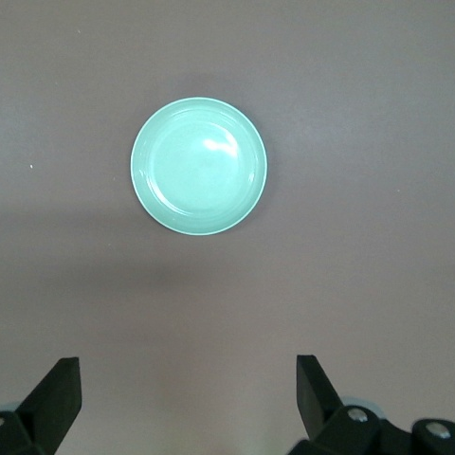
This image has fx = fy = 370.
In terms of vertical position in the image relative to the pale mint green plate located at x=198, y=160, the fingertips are further down.
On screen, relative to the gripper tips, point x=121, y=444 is lower.
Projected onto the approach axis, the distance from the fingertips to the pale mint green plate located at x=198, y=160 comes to 40.5 cm.
